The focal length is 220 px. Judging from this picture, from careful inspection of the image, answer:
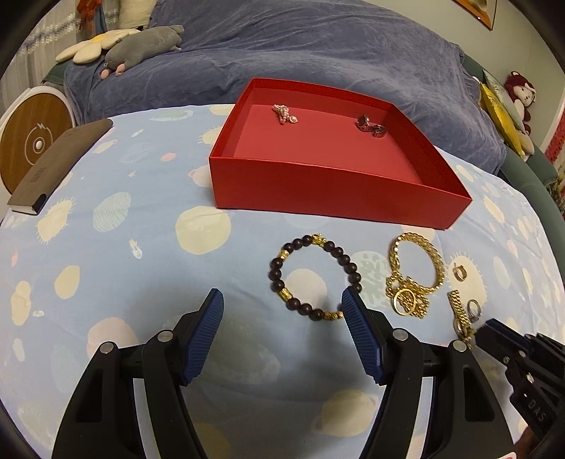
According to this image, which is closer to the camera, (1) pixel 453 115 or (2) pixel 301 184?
(2) pixel 301 184

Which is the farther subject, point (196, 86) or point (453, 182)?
point (196, 86)

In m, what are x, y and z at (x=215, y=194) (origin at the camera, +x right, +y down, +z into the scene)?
(-0.052, -0.033, 0.160)

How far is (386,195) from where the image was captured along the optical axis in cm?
15.8

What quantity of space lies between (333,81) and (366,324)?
77.2cm

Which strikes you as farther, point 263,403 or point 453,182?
point 453,182

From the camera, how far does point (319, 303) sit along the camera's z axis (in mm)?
137

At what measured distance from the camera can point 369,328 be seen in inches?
3.14

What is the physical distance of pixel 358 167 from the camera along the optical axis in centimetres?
23.2

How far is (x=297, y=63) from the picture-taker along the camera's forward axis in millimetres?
584

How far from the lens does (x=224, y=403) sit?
0.306 feet

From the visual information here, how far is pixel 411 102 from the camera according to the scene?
2.019ft

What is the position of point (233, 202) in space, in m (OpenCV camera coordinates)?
(-0.039, -0.028, 0.168)

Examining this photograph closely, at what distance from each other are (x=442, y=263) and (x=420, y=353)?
0.466ft

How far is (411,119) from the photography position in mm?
646

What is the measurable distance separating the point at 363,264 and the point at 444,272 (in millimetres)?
90

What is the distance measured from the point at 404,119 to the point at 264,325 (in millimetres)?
335
